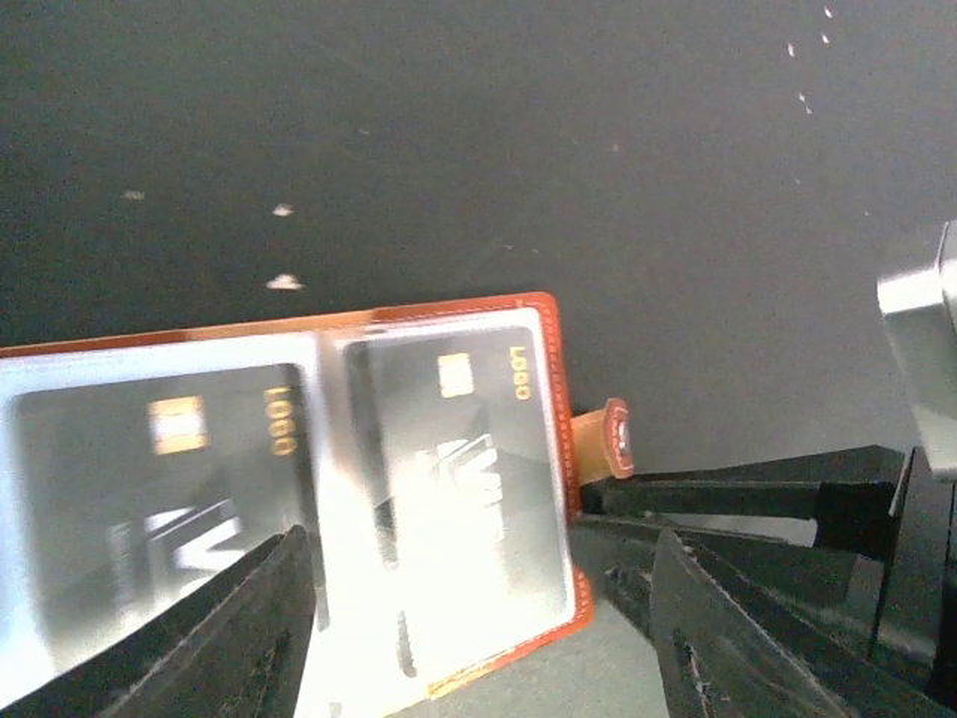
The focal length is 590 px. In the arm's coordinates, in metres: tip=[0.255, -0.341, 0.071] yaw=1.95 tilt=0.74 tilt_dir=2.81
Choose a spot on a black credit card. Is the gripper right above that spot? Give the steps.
Black credit card: pixel (160, 477)
Going straight down, the gripper lands at: (372, 517)
Offset right in the image ≈ -0.046 m
Offset up in the image ≈ 0.012 m
Image right, in the arm's axes = (cos(yaw), sin(yaw)) = (cos(1.95), sin(1.95)) = (-0.370, 0.929)
Image up, in the arm's axes = (-sin(yaw), cos(yaw)) = (-0.929, -0.370)
Move = offset right * image right + offset up * image up = -0.046 * (-0.370, 0.929) + 0.012 * (-0.929, -0.370) = (0.006, -0.047) m
New position = tip + move = (0.255, -0.341) + (0.006, -0.047) = (0.261, -0.388) m
Distance to move = sqrt(0.006^2 + (-0.047)^2) = 0.047 m
Lined up (within 0.02 m)? 0.047 >= 0.02, so no
